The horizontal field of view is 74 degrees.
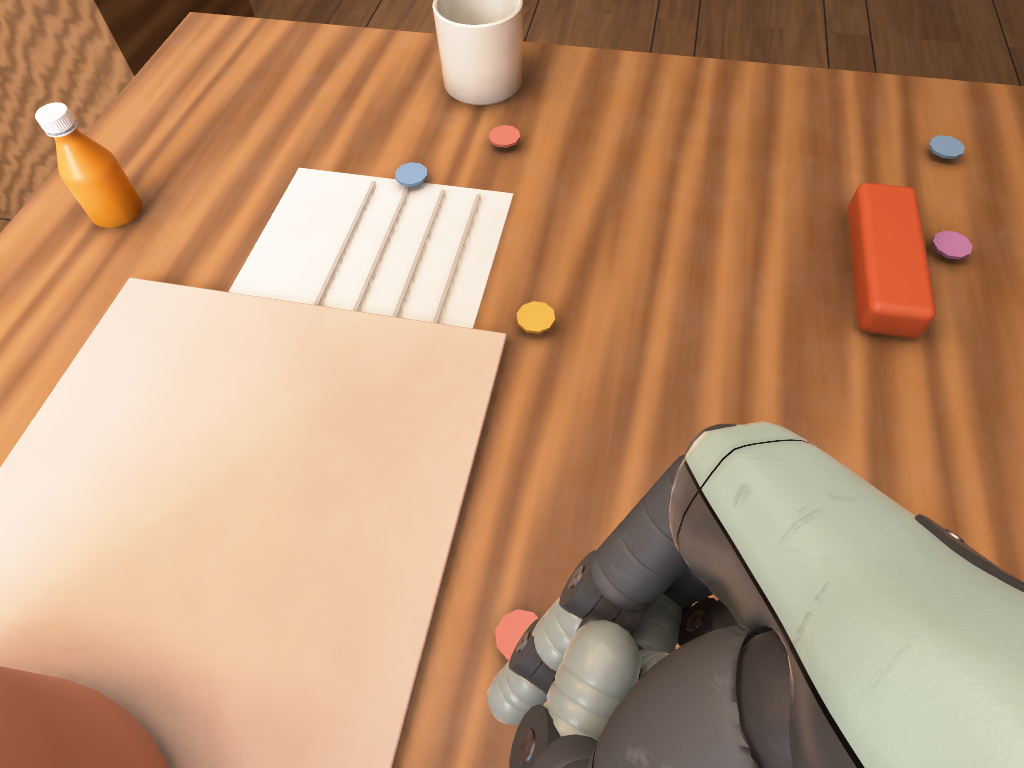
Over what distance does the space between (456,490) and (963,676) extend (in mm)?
420

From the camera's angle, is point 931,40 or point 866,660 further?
point 931,40

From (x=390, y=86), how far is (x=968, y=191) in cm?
59.4

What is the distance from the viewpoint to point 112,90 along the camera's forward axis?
1314 mm

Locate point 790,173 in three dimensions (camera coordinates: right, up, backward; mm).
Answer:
(269, 204, -658)

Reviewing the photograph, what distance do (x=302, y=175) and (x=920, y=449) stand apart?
23.31 inches

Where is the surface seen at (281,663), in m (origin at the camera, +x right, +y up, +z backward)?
(-0.141, -0.171, -0.417)

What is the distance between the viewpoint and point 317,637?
425mm

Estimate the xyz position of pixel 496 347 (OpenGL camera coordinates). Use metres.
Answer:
(-0.012, 0.029, -0.544)

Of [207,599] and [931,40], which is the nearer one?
[207,599]

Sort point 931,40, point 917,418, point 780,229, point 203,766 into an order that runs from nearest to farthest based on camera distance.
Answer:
point 203,766, point 917,418, point 780,229, point 931,40

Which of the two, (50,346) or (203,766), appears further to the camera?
(50,346)

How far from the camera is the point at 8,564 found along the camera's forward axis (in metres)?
0.456

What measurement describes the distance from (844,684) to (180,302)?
1.986 ft

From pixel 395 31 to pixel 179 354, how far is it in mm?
497

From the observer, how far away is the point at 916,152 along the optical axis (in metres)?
0.670

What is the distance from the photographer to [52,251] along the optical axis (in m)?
0.629

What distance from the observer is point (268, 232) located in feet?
2.071

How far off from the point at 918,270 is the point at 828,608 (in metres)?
0.550

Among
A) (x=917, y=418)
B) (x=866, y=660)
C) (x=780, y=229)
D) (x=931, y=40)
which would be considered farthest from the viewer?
(x=931, y=40)

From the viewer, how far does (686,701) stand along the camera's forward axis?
91 mm

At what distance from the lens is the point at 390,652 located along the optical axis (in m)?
0.419

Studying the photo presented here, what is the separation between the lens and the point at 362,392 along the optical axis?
524 millimetres
